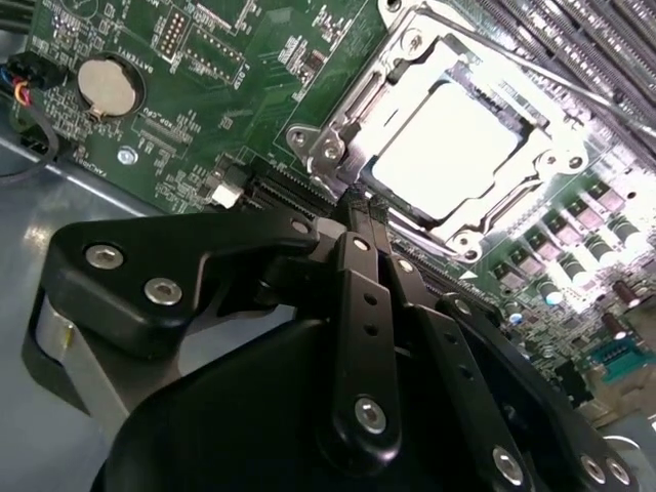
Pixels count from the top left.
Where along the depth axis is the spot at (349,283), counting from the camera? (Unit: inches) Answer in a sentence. I'd say 3.7 inches.
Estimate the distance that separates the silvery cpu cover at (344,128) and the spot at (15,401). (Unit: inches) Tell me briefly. ~9.9 inches
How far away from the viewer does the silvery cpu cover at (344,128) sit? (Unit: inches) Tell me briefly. 5.9 inches or so.
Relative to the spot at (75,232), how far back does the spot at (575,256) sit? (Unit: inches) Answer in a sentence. Depth difference is 4.3 inches.
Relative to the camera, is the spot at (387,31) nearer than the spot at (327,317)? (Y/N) N
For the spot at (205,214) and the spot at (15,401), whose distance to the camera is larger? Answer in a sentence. The spot at (15,401) is the more distant one.
